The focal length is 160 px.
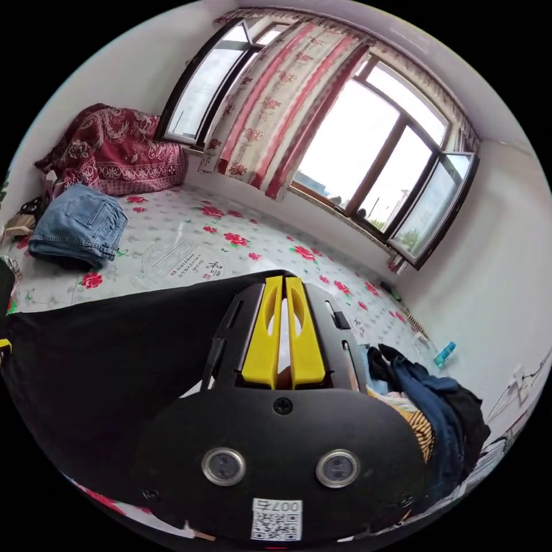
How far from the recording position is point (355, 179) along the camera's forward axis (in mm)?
1509

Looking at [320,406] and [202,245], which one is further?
[202,245]

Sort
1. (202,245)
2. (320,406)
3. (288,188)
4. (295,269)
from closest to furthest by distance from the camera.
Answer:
1. (320,406)
2. (202,245)
3. (295,269)
4. (288,188)

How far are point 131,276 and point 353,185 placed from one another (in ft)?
6.869

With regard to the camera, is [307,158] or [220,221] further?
[307,158]

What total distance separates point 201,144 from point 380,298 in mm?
2487

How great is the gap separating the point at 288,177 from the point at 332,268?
34.98 inches

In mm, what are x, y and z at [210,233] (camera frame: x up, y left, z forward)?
(290, 402, 894)

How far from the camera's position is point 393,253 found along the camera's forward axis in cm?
168.4

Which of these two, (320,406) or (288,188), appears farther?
(288,188)

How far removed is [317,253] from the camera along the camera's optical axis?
1.451 meters

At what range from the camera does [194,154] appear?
46.81 inches

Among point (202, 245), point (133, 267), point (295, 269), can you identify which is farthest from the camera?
point (295, 269)

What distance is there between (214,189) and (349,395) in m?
1.788

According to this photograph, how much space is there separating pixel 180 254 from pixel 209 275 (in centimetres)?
17.8

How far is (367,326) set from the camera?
2.959 feet

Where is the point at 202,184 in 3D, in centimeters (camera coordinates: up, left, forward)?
(98.7, 75.8, 136.8)

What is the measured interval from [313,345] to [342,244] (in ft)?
5.860

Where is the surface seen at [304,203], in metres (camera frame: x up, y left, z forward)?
(0.752, -0.258, 1.435)

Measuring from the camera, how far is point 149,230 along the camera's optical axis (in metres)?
0.652

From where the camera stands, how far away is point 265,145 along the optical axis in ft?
3.718

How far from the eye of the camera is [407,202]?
1495 mm

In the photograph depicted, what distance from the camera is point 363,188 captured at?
1534 mm
